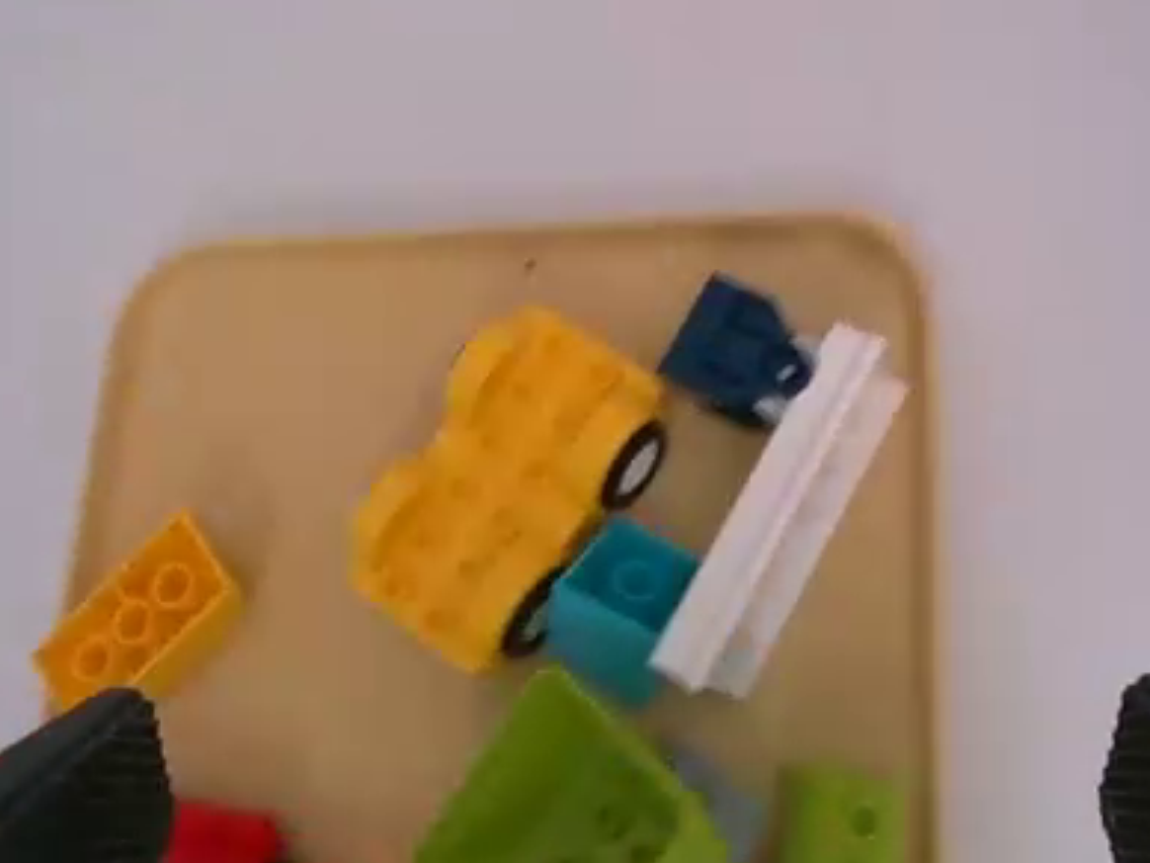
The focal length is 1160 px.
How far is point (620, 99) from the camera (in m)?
0.383
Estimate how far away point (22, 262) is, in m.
0.434
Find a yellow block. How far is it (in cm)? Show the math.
Position in the image: (164, 612)
Endpoints: (57, 707), (217, 561)
Apparent span = √((217 − 57)² + (707 − 561)²) = 217 px
True span ≈ 6.4 cm
Depth = focal length × true span / apparent span = 1160 × 6.4 / 217 = 34.2 cm
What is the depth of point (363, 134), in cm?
40.8
